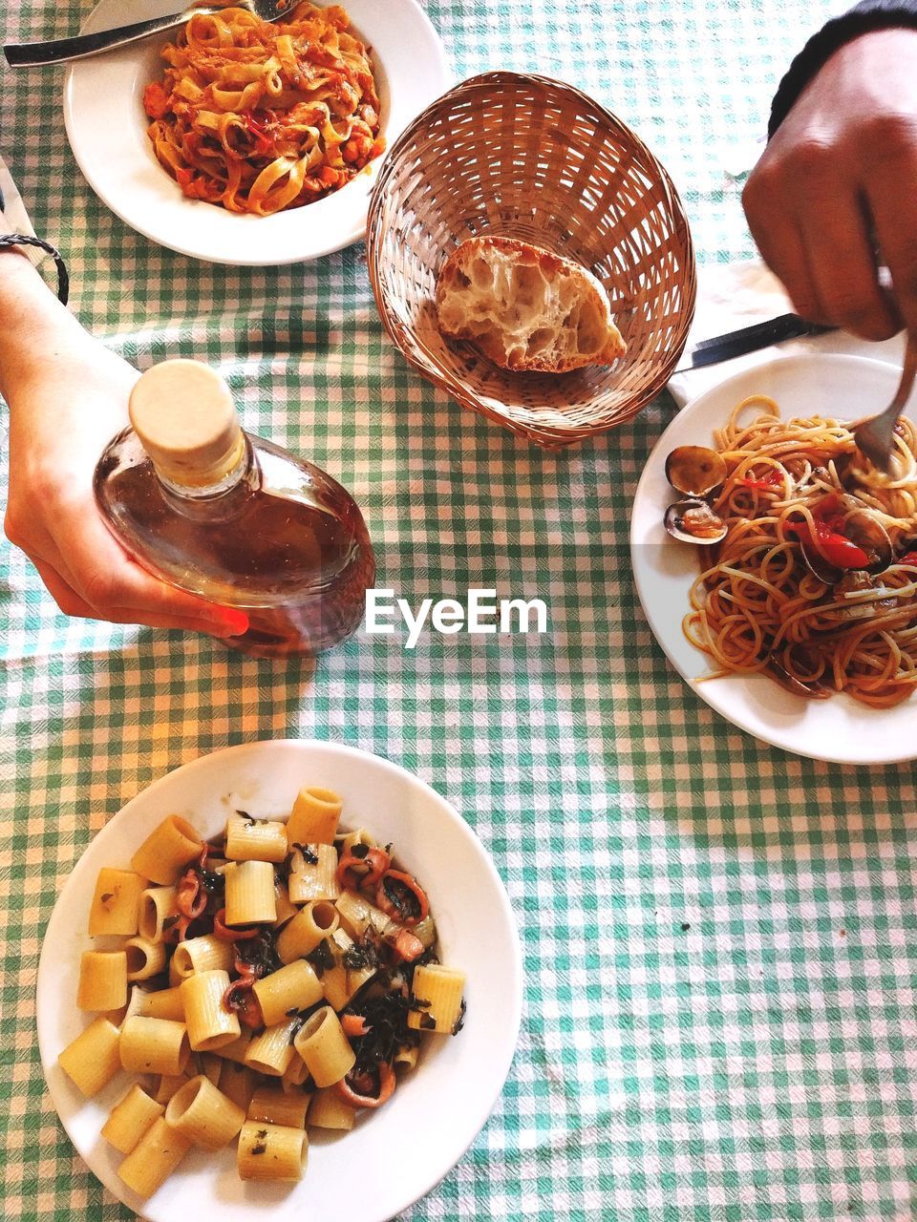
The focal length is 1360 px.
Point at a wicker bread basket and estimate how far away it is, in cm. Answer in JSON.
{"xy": [543, 204], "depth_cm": 70.4}
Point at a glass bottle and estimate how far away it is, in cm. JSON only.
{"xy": [234, 515], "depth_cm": 51.8}
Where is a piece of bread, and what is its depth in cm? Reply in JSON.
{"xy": [527, 305], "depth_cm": 65.5}
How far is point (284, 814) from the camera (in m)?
0.62
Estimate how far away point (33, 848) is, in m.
0.63
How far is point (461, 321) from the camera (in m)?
0.66
